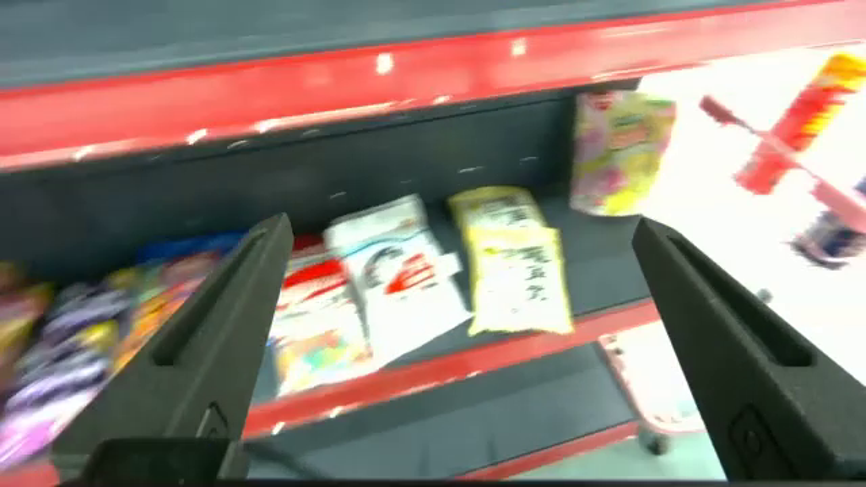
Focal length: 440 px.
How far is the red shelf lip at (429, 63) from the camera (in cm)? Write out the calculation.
Real size ≈ 3.9 cm
Edges: (427, 40), (435, 103)
Size in the image = √((435 − 427)² + (103 − 40)²) = 64 px
Depth = focal length × real size ÷ size in the image = 440 × 3.9 ÷ 64 = 26.8 cm
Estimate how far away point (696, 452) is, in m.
1.011
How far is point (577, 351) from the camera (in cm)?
103.3
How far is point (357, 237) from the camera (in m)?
0.657
